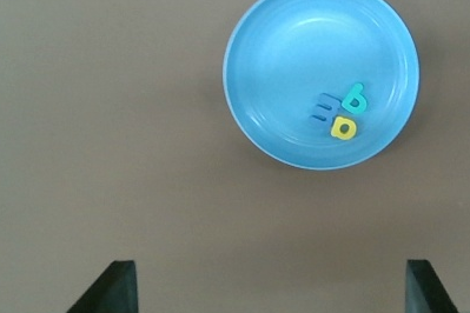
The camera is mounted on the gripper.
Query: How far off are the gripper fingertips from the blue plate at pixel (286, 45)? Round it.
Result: The blue plate at pixel (286, 45) is 33 centimetres away.
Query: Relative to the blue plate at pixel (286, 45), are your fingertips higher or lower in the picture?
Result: In the picture, the fingertips appear lower than the blue plate at pixel (286, 45).
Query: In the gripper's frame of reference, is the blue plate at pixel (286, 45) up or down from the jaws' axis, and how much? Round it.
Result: The gripper's vertical error to the blue plate at pixel (286, 45), expressed in its own frame, is 9 centimetres up.
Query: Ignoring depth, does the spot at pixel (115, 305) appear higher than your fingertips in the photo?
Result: No.
